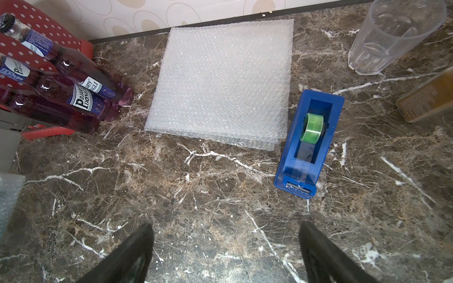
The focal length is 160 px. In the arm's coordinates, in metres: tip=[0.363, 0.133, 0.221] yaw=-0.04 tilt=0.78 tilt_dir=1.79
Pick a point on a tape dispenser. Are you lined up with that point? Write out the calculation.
Tape dispenser: pixel (309, 145)
Where the gripper would land if lowered straight down: (253, 204)
Gap right in the picture ≈ 0.089 m
Gap up in the picture ≈ 0.084 m
Picture right, in the arm's axes = (cos(yaw), sin(yaw)) = (cos(-0.04), sin(-0.04)) = (0.999, -0.040)
Picture up, in the arm's axes = (-sin(yaw), cos(yaw)) = (0.040, 0.999)
Move = gap right * picture right + gap up * picture up = 0.089 * (0.999, -0.040) + 0.084 * (0.040, 0.999) = (0.092, 0.080) m
Goal = tip + move = (0.363, 0.133) + (0.092, 0.080) = (0.455, 0.213) m
Length of the move = sqrt(0.092^2 + 0.080^2) = 0.122 m
Lined up (within 0.02 m)? 0.122 >= 0.02, so no
